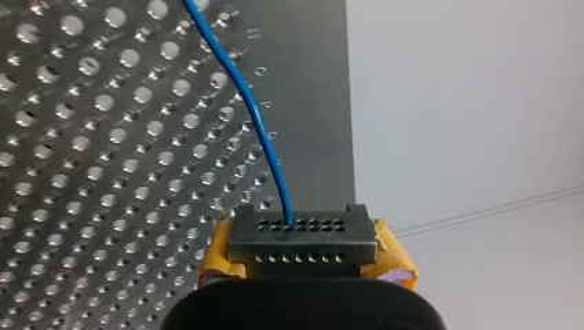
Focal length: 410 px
The spot at 50,21 appears at a camera distance of 192 mm.
The range from the camera to the spot at 7,248 is 255 mm.
Going straight from the spot at 7,248 to the spot at 192,206 covers 114 mm.
The spot at 168,146 appears at a camera distance of 238 mm.
In camera coordinates, the spot at 192,206 has a depth of 264 mm.
Measured from the camera, the spot at 73,239 is 260 mm away.
Taking depth into account, the spot at 50,21 and the spot at 79,257 are 148 mm apart.
In the real scene, the spot at 73,239 and the spot at 102,223 are separated by 22 mm, point to point.
